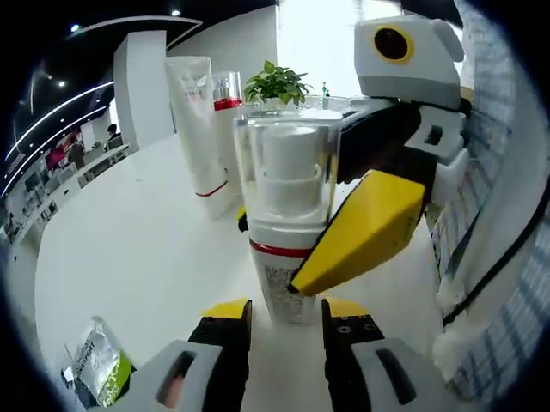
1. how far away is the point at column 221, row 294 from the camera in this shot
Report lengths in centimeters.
12.7 cm
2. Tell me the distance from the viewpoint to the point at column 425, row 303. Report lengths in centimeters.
10.3 cm
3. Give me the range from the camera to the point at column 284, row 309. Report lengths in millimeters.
93 mm
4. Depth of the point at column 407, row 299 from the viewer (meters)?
0.111 m
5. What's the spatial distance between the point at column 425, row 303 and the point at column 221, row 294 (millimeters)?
170 mm
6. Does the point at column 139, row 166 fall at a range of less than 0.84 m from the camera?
yes
